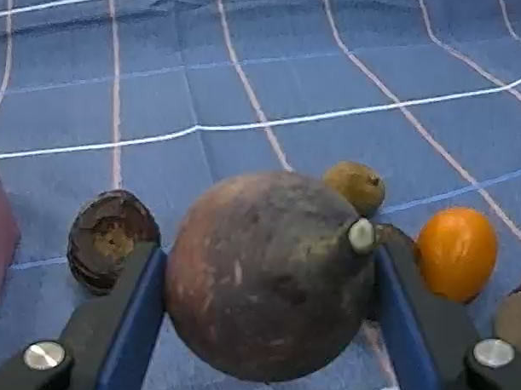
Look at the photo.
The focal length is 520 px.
Would you say the small orange at pixel (456, 245) or the dark purple-brown round fruit at pixel (272, 268) is farther from the camera?
small orange
Any idea how wide the dark purple-brown round fruit at pixel (272, 268) is, in centimetres? Number only.
4.3
